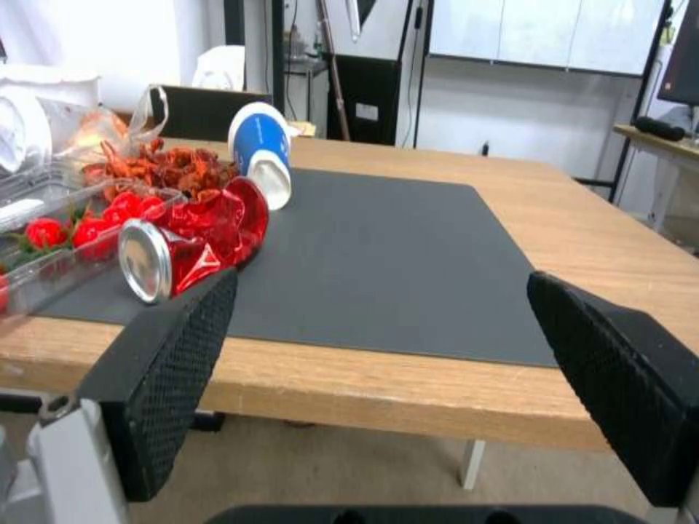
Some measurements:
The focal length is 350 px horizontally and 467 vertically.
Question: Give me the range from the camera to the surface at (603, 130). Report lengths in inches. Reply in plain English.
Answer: From the viewpoint of this photo, the surface at (603, 130) is 109.9 inches away.

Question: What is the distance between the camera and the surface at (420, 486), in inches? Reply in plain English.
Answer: The range from the camera to the surface at (420, 486) is 40.3 inches.

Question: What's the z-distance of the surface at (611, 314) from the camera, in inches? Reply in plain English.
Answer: The z-distance from the camera to the surface at (611, 314) is 3.5 inches.

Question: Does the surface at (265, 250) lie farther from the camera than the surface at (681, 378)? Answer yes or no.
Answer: Yes.

